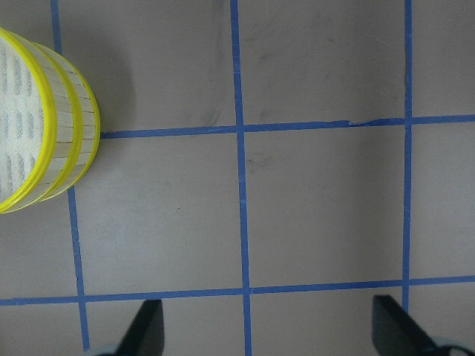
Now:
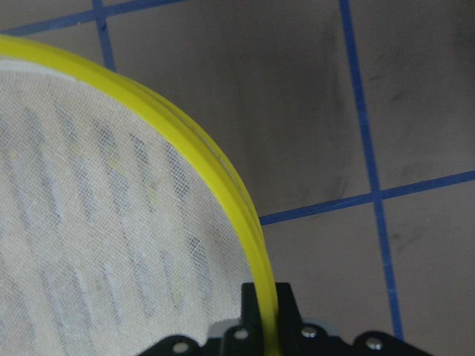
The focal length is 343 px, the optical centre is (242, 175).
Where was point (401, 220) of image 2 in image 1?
[256, 150]
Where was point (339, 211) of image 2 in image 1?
[211, 135]
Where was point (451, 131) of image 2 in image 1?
[302, 88]
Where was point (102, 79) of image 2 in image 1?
moved
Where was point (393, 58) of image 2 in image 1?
[265, 26]
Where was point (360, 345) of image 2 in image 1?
on the gripper
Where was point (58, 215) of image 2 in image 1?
out of view
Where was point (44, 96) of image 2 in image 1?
out of view
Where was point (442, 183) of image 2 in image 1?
[290, 127]
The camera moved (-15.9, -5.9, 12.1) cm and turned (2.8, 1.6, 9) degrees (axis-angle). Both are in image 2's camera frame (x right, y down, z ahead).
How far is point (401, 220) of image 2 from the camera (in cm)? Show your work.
In image 1: (256, 150)
Lens distortion: small
Corrected for the turn = (256, 150) rotated by (-2.8, -1.6, -9) degrees = (244, 166)
Disparity in x = 244 - 401 = -157 px
Pixels from centre = 244 - 242 = 2 px
Depth = (focal length × move right - pixels from centre × move ahead) / disparity = (343 × (-15.9) - 2 × 12.1) / (-157) = (-5453.7 - 24.2) / (-157) = -5477.9 / (-157) = 34.9 cm
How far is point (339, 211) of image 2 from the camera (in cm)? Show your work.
In image 1: (211, 135)
Lens distortion: small
Corrected for the turn = (211, 135) rotated by (-2.8, -1.6, -9) degrees = (197, 158)
Disparity in x = 197 - 339 = -142 px
Pixels from centre = 197 - 242 = -45 px
Depth = (focal length × move right - pixels from centre × move ahead) / disparity = (343 × (-15.9) - (-45) × 12.1) / (-142) = (-5453.7 - (-544.5)) / (-142) = -4909.2 / (-142) = 34.6 cm
